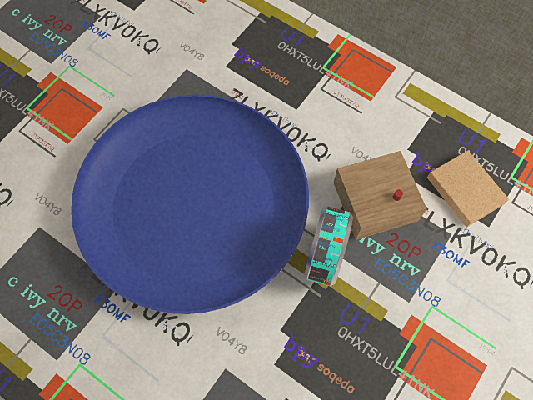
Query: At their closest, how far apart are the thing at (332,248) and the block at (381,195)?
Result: About 7 mm
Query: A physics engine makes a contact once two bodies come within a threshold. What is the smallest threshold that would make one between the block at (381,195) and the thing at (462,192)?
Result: About 33 mm
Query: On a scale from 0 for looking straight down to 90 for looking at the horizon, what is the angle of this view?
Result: About 23 degrees
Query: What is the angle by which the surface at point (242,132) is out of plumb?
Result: About 66 degrees
